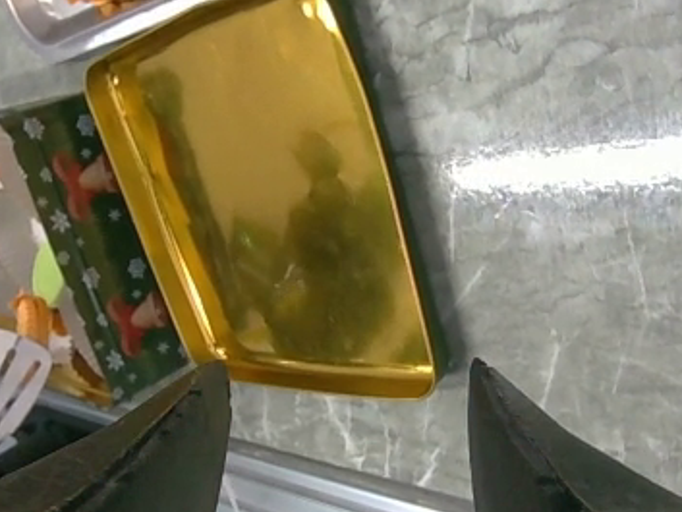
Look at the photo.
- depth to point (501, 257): 0.279 meters
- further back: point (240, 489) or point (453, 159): Point (240, 489)
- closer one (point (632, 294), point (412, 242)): Point (632, 294)
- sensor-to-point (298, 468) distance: 0.428 meters
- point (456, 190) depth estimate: 0.281 meters
